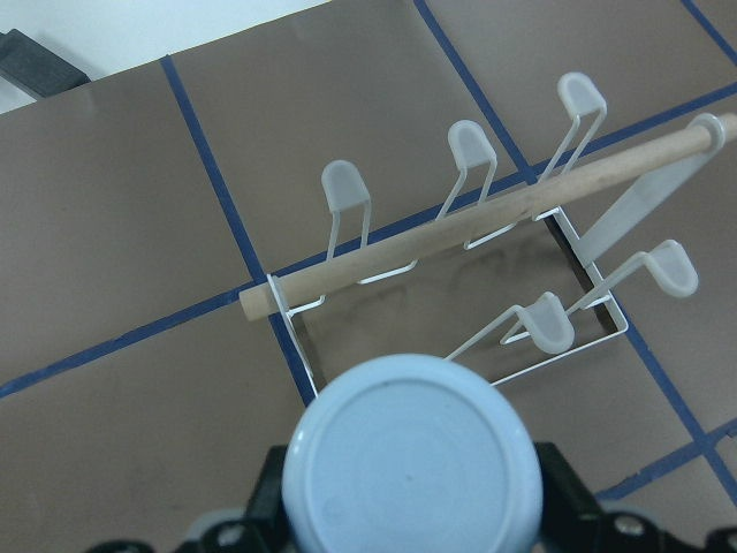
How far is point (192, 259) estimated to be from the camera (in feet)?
1.362

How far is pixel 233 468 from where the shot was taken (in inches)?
14.32

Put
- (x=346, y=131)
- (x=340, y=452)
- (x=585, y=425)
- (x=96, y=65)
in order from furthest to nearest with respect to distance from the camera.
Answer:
1. (x=96, y=65)
2. (x=346, y=131)
3. (x=585, y=425)
4. (x=340, y=452)

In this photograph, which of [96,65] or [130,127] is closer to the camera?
[130,127]

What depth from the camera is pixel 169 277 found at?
410mm

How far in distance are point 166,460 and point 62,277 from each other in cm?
16.4

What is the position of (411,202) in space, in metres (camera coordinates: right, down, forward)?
(0.033, -0.060, 0.433)

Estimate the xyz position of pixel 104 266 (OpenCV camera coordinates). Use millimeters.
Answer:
(-206, -8, 413)

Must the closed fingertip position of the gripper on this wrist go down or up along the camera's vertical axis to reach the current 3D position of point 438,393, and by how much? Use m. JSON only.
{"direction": "up", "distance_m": 0.028}

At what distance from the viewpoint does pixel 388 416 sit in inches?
5.26

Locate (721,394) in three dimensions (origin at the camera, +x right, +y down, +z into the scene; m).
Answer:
(0.252, 0.085, 0.383)

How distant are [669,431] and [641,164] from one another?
0.222 m

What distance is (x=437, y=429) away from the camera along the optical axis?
0.132m

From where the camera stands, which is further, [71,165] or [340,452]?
[71,165]

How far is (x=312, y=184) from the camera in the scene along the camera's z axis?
438 mm

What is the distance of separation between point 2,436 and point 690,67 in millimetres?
631

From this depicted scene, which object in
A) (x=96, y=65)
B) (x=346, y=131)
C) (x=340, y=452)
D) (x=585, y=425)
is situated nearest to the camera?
(x=340, y=452)

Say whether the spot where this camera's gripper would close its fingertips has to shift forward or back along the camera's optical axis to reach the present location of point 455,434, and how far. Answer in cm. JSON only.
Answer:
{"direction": "back", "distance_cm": 2.9}

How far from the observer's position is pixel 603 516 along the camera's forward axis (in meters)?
0.112

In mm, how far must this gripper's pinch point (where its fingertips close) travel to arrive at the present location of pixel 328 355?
233

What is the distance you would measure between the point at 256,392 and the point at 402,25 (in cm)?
35.1

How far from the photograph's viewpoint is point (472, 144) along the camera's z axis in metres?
0.269

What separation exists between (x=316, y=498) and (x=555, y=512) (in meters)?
0.058

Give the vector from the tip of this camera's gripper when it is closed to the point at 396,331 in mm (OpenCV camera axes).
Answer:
(7, -17, 235)

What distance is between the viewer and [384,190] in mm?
436

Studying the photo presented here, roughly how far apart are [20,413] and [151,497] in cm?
11.4

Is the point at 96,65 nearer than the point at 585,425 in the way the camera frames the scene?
No
